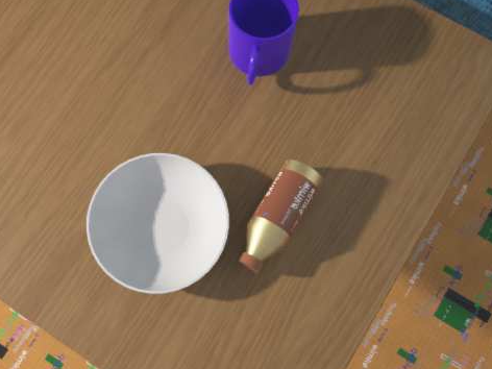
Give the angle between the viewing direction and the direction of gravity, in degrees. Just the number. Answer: 15
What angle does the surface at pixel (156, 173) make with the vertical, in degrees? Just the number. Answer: 48
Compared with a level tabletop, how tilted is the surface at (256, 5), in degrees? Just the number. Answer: 90
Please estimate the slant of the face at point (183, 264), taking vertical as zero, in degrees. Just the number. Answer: 59
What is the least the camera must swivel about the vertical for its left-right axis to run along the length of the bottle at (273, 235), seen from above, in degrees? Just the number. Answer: 60
